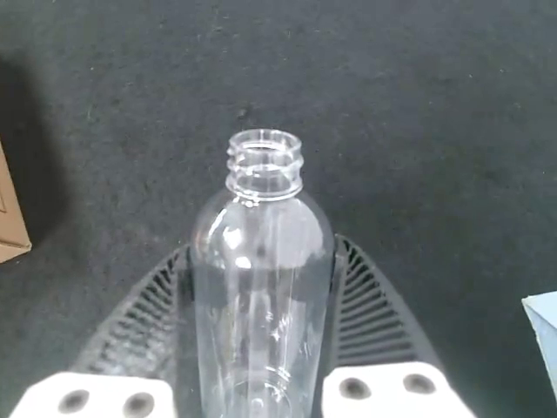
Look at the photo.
The range offset of point (76, 131) beyond point (404, 267) is 1.3 inches.
From the lens, point (476, 264) is about 8.3 inches away.
The estimated depth of point (411, 83) from the camera is 9.5 inches.
The distance between the camera and point (520, 212) comes out to 8.5 inches.
The depth of point (333, 103) is 9.5 inches.
The image puts point (38, 14) at a depth of 10.7 inches.
